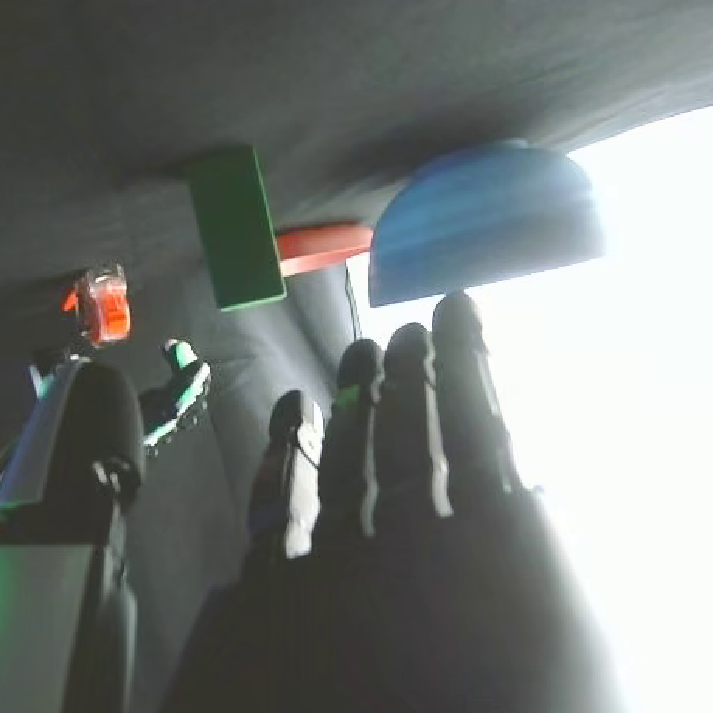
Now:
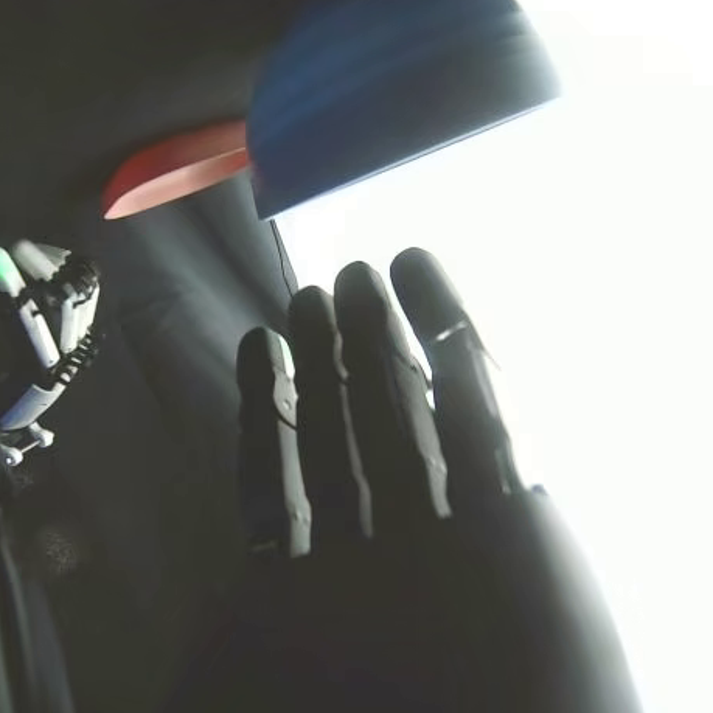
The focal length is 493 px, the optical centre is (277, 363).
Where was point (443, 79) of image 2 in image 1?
[527, 230]
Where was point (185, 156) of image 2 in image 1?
[305, 246]
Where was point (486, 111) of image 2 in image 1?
[557, 254]
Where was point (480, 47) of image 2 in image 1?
[556, 211]
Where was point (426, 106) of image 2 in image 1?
[513, 246]
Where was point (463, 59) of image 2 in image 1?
[543, 218]
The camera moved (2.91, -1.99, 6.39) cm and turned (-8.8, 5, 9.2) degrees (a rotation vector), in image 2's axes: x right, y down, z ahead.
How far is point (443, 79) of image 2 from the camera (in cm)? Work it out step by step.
Match in image 1: (527, 230)
Lens distortion: too large to triangulate
Estimated depth: about 16.1 cm
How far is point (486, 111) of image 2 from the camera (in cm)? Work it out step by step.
Match in image 1: (557, 254)
Lens distortion: too large to triangulate
Estimated depth: about 16.2 cm
